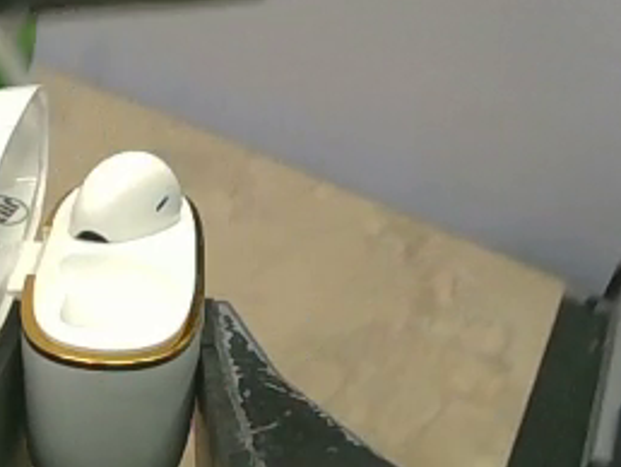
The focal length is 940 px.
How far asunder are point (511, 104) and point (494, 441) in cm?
30.4

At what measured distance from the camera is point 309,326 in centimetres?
58.5

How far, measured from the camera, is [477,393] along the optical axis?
576 mm

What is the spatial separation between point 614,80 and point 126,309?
2.172 feet

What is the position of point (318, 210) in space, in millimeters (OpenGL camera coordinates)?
(4, 18, -725)

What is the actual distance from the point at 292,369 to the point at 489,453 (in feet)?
0.372

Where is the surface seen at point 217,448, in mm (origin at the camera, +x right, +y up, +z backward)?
(-9, -21, -93)

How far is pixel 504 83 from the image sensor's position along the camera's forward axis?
0.746 meters

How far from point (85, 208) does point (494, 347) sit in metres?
0.524

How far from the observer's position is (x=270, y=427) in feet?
0.314

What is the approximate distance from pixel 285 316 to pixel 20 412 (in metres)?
0.471

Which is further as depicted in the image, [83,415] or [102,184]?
[102,184]

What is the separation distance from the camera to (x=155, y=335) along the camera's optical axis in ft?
0.363

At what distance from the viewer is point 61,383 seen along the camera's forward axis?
108 mm

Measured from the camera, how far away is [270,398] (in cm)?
10.4

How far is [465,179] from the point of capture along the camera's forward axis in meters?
0.785

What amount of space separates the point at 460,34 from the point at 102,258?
655 millimetres

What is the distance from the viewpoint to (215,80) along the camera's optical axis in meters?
0.832

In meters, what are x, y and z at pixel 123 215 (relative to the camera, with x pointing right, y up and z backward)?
(-0.026, 0.003, -0.130)
